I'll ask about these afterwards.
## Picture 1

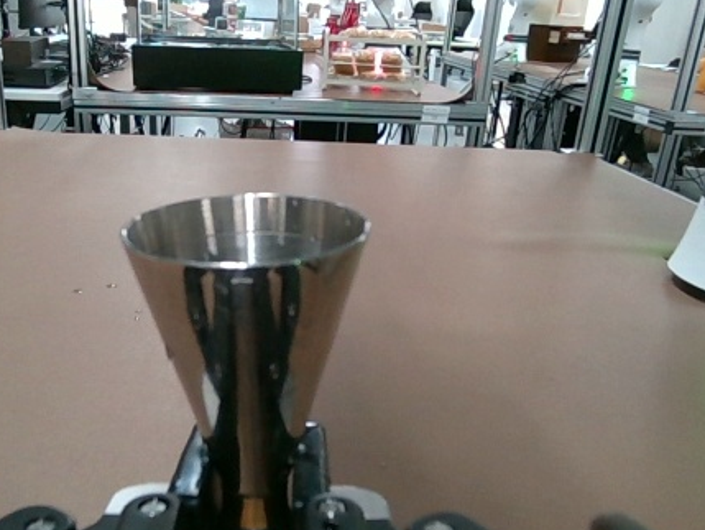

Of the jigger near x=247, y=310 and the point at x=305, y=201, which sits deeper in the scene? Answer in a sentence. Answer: It would be the point at x=305, y=201.
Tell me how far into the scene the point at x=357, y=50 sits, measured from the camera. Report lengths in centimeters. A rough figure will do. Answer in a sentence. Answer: Its depth is about 202 cm.
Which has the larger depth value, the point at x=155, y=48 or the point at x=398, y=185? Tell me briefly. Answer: The point at x=155, y=48, by depth.
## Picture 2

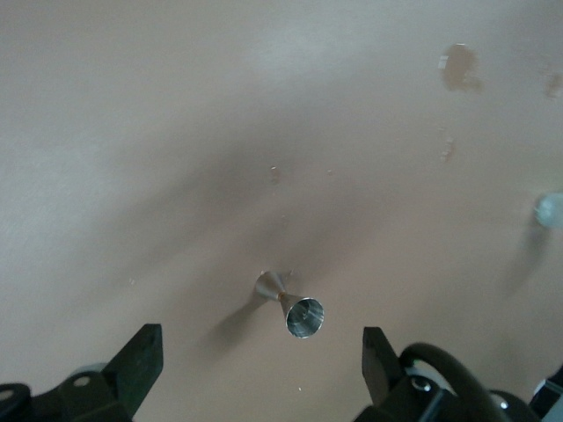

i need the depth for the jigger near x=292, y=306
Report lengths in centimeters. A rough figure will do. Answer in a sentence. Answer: The depth is 38 cm.
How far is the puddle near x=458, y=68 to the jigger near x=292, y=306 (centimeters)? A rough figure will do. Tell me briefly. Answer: 50 cm or so.
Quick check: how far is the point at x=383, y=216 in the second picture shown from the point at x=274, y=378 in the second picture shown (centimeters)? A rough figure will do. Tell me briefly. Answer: Just about 31 cm.
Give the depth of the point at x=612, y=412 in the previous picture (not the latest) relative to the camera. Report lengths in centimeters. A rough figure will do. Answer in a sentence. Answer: The camera is 47 cm from the point at x=612, y=412 in the previous picture (not the latest).
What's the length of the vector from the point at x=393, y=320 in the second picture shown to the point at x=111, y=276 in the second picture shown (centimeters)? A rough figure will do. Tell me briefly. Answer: Around 46 cm, point to point.
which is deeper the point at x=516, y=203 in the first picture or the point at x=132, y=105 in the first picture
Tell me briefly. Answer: The point at x=132, y=105 in the first picture.
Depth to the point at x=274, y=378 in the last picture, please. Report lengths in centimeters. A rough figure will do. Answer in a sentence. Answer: The point at x=274, y=378 in the last picture sits about 51 cm away.
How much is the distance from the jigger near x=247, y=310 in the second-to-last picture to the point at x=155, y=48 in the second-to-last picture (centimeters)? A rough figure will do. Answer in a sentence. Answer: It comes to 175 cm.
